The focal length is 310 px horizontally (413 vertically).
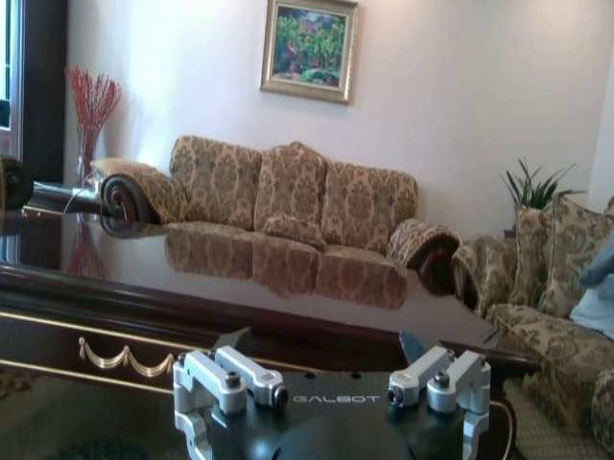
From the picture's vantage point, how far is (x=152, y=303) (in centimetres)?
75.8

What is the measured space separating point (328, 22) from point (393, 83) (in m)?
0.706

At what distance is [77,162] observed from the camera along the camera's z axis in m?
2.927

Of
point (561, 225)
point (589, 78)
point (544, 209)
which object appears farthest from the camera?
point (589, 78)

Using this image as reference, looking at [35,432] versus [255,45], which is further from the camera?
[255,45]

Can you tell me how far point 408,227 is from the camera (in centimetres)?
224.0

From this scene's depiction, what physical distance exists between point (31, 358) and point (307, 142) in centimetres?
232.4

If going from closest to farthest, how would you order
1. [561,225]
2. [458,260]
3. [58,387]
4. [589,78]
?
[58,387]
[561,225]
[458,260]
[589,78]

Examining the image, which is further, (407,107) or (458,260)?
(407,107)

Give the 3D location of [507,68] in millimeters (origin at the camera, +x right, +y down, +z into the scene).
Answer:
(1746, -1094, 2749)

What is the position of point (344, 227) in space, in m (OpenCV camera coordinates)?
(0.279, -0.035, 2.492)

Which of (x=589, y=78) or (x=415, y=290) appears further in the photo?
(x=589, y=78)

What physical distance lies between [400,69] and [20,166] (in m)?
2.712

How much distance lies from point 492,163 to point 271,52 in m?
2.126

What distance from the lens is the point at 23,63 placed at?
247.1cm

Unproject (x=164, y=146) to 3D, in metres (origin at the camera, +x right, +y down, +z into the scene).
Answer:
(-1.344, -0.605, 2.878)

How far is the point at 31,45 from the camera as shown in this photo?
2.516m

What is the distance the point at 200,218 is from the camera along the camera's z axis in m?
2.508

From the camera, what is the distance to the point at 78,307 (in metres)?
0.766

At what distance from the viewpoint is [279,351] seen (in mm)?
768

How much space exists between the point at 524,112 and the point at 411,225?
1.499 m

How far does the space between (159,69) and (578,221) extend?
10.360ft

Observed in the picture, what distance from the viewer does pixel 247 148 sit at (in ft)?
8.630
